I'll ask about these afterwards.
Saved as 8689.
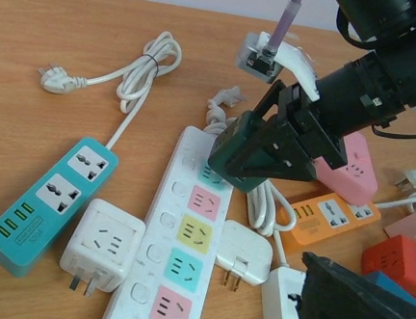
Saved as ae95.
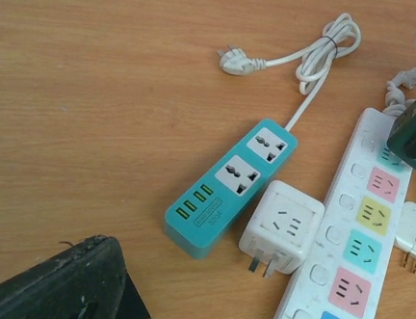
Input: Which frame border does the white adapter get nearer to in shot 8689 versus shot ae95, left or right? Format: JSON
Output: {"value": "left"}
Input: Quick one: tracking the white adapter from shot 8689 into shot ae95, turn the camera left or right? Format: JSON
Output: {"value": "right"}
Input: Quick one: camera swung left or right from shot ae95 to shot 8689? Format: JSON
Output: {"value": "right"}
